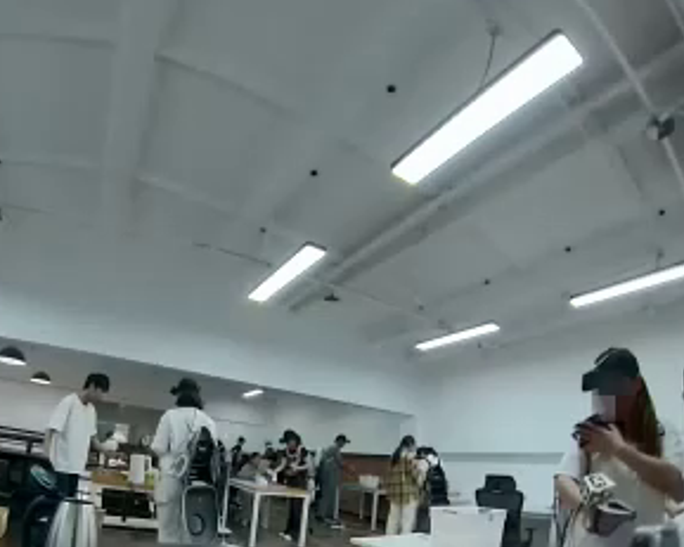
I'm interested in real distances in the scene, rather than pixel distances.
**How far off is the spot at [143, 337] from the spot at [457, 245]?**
3.84m

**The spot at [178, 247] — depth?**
4.28m

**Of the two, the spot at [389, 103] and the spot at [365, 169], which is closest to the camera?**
the spot at [389, 103]

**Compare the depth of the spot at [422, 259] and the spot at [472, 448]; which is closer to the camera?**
the spot at [422, 259]

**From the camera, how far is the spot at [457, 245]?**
4.14m

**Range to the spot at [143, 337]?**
3.95m

